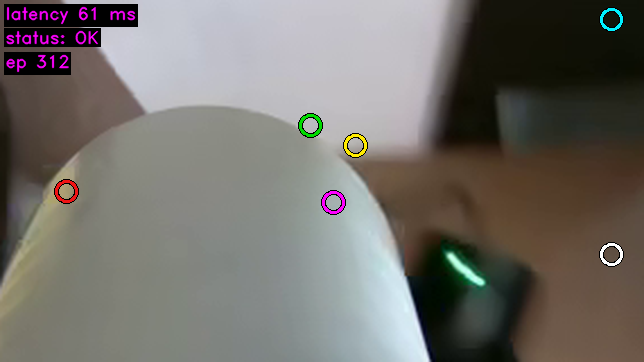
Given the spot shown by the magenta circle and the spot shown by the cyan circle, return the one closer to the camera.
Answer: the spot shown by the magenta circle
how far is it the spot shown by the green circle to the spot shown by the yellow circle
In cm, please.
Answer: 10.8 centimetres
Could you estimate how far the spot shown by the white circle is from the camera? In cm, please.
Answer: 99.9 centimetres
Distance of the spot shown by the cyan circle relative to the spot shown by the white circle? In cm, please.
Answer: 33.9 centimetres
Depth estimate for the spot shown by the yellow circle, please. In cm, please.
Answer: 106.6 centimetres
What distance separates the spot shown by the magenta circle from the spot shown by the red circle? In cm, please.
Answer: 4.0 centimetres
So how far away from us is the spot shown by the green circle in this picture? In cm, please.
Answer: 98.1 centimetres
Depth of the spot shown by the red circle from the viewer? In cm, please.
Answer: 10.7 centimetres
